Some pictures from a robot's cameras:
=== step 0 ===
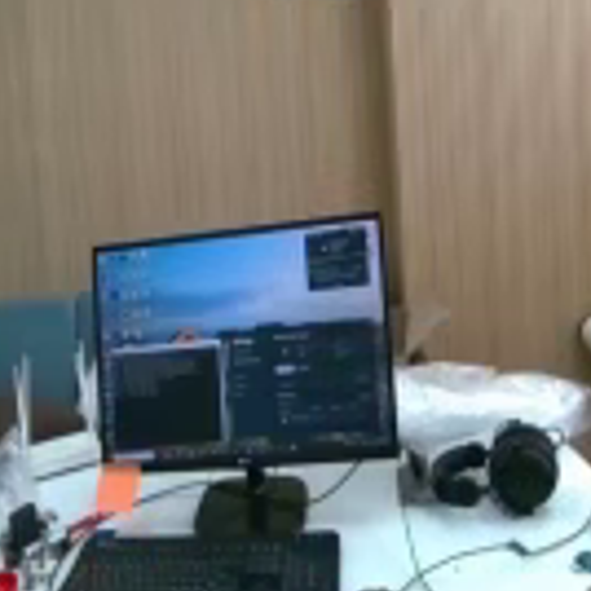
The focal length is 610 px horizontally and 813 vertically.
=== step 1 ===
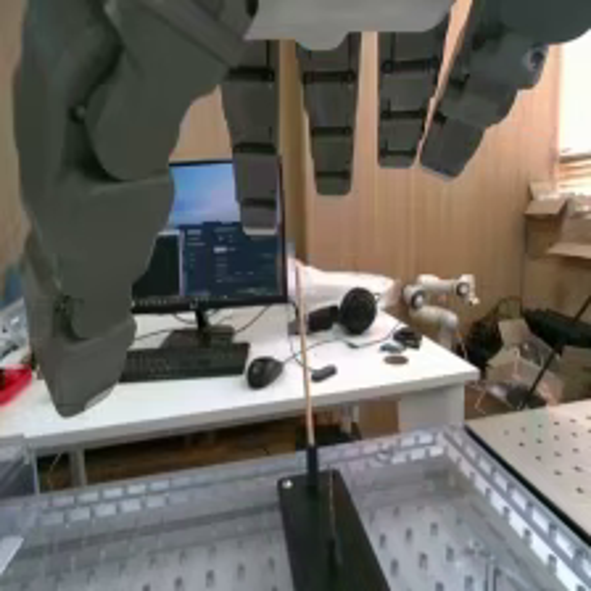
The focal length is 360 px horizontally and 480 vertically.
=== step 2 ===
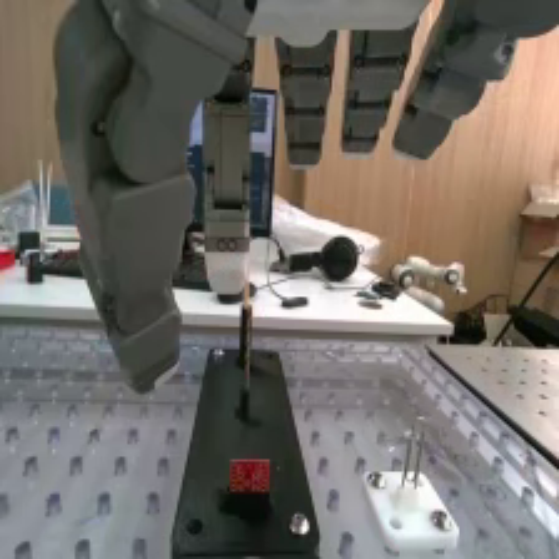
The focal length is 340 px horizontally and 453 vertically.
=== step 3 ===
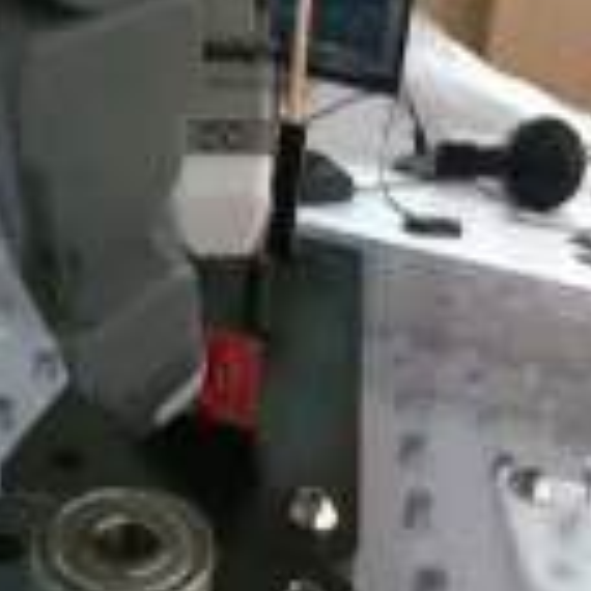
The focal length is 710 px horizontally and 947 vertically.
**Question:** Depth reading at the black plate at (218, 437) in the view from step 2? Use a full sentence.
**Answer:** As far as I can tell, the black plate at (218, 437) in the view from step 2 is 0.22 m from the camera.

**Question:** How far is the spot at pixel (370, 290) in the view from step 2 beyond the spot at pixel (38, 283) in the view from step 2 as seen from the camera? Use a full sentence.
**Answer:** The distance from the camera to the spot at pixel (370, 290) in the view from step 2 exceeds that to the spot at pixel (38, 283) in the view from step 2 by 0.19 m.

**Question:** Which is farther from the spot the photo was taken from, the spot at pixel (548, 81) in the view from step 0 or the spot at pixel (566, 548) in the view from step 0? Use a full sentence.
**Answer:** Of the spot at pixel (548, 81) in the view from step 0 and the spot at pixel (566, 548) in the view from step 0, the more remote from the camera is the spot at pixel (548, 81) in the view from step 0.

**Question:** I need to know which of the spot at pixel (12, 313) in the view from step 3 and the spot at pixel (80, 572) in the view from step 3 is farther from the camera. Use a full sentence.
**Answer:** Of the spot at pixel (12, 313) in the view from step 3 and the spot at pixel (80, 572) in the view from step 3, the camera is farther from the spot at pixel (12, 313) in the view from step 3.

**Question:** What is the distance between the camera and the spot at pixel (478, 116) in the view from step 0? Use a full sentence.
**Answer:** The depth of the spot at pixel (478, 116) in the view from step 0 is 2.54 m.

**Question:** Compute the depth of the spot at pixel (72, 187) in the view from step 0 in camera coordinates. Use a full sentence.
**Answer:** The depth of the spot at pixel (72, 187) in the view from step 0 is 2.69 m.

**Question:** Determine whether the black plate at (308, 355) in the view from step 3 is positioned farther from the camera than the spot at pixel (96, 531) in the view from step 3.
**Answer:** Yes

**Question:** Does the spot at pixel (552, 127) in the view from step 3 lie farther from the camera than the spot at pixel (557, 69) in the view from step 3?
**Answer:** No

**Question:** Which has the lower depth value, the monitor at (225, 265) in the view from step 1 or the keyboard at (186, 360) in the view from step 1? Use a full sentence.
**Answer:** Of the monitor at (225, 265) in the view from step 1 and the keyboard at (186, 360) in the view from step 1, the one in front from the camera's view is the keyboard.

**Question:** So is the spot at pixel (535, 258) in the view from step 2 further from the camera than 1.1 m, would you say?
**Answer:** Yes

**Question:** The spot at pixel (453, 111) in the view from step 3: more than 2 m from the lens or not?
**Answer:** No

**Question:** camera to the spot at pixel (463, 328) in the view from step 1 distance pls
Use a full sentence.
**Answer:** Seen from the camera, the spot at pixel (463, 328) in the view from step 1 lies at a depth of 2.97 m.

